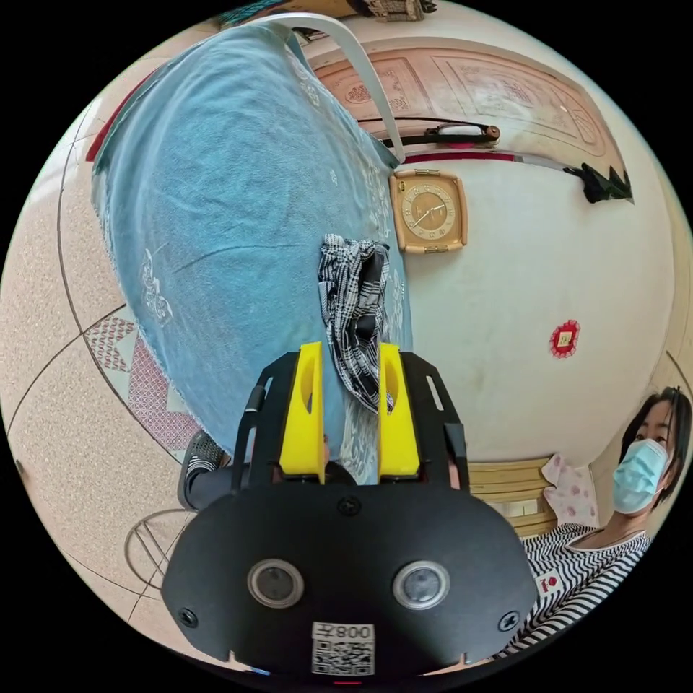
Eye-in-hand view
Operator: In this photo, does the surface at (341, 406) lie less than 14 centimeters from the point the shot was taken from? Reply YES or NO.
Robot: NO
Operator: Which is closer to the camera if you compare the surface at (238, 210) and the surface at (491, 462)?
Robot: The surface at (238, 210)
Operator: How far does the camera sit from the surface at (494, 443)?
Robot: 185.6 centimeters
Operator: What's farther from the viewpoint: the surface at (227, 372) or the surface at (266, 494)?
Robot: The surface at (227, 372)
Operator: Can you tell how far the surface at (473, 275) is from the camera?
Robot: 111.4 centimeters
Operator: Please give distance of the surface at (227, 372) from the surface at (473, 275).
Robot: 141.7 centimeters
Operator: Let me check the distance from the surface at (238, 210) to the surface at (494, 443).
Robot: 272.6 centimeters
